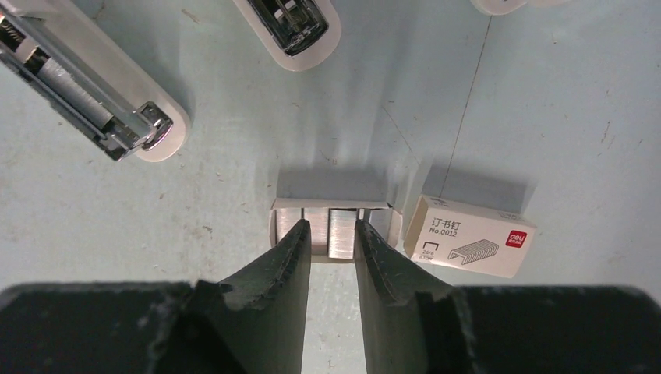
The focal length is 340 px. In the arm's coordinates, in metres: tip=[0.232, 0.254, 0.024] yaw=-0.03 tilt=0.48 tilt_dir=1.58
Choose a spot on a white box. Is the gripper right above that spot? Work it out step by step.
White box: at (471, 238)
Going straight down, the gripper lands at: (332, 216)
Error right in the image ≈ 0.064 m
Error up in the image ≈ -0.009 m
Image right, in the arm's axes = (cos(yaw), sin(yaw)) = (cos(-0.03), sin(-0.03)) = (1.000, -0.030)
Image up, in the arm's axes = (-sin(yaw), cos(yaw)) = (0.030, 1.000)
Move = error right × image right + error up × image up = 0.064 × (1.000, -0.030) + (-0.009) × (0.030, 1.000) = (0.064, -0.011) m
New position = tip + move = (0.232, 0.254) + (0.064, -0.011) = (0.296, 0.243) m
Distance to move = √(0.064² + (-0.011)²) = 0.065 m
Lined up (within 0.02 m)? 0.065 ≥ 0.02, so no
